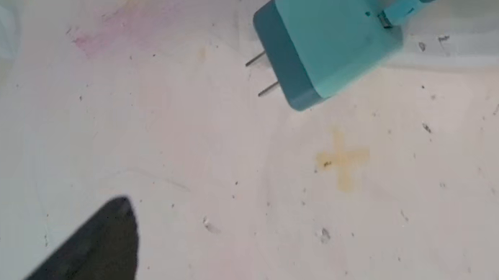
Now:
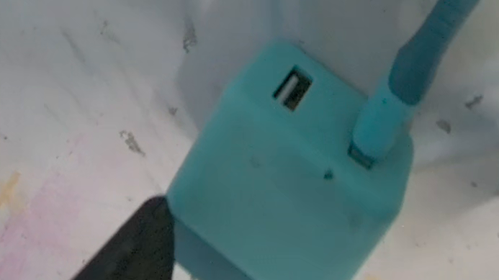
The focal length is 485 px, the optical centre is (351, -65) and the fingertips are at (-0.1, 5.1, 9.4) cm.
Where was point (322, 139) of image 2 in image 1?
[368, 2]
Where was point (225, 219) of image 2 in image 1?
[305, 13]
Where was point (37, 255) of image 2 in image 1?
[123, 40]
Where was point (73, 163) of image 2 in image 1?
out of view
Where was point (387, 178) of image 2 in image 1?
[391, 37]
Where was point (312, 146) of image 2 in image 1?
[364, 0]
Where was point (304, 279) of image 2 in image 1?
[328, 63]
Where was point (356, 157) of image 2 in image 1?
[381, 19]
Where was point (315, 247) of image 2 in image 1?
[342, 45]
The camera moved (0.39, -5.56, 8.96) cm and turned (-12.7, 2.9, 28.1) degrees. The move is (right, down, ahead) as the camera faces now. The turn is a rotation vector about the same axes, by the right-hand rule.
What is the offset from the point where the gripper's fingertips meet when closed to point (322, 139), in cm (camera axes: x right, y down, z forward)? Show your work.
In image 1: (368, 2)
Lens distortion: small
Corrected for the turn = (368, 2) rotated by (12.7, -2.9, -28.1) degrees = (348, -112)
Disparity in y = -112 − 139 = -251 px
Pixels from centre = -112 − (-65) = -47 px
Depth = (focal length × move down − pixels from centre × move ahead) / disparity = (485 × (-5.56) − (-47) × 8.96) / (-251) = (-2696.6 − (-421.12)) / (-251) = -2275.48 / (-251) = 9.1 cm
Right of the camera ≈ -0.5 cm
Down from the camera ≈ 3.5 cm
Offset = (right, down, depth) − fingertips = (-0.5, 3.5, 9.1) − (-0.1, 5.1, 9.4) = (-0.4, -1.6, -0.3) cm
Between the fingers? maybe
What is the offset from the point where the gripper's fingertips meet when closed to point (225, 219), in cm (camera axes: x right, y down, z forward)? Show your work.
In image 1: (305, 13)
Lens distortion: small
Corrected for the turn = (305, 13) rotated by (12.7, -2.9, -28.1) degrees = (298, -73)
Disparity in y = -73 − 219 = -292 px
Pixels from centre = -73 − (-65) = -8 px
Depth = (focal length × move down − pixels from centre × move ahead) / disparity = (485 × (-5.56) − (-8) × 8.96) / (-292) = (-2696.6 − (-71.68)) / (-292) = -2624.92 / (-292) = 9.0 cm
Right of the camera ≈ -2.3 cm
Down from the camera ≈ 4.9 cm
Offset = (right, down, depth) − fingertips = (-2.3, 4.9, 9.0) − (-0.1, 5.1, 9.4) = (-2.2, -0.2, -0.4) cm
Between the fingers? maybe
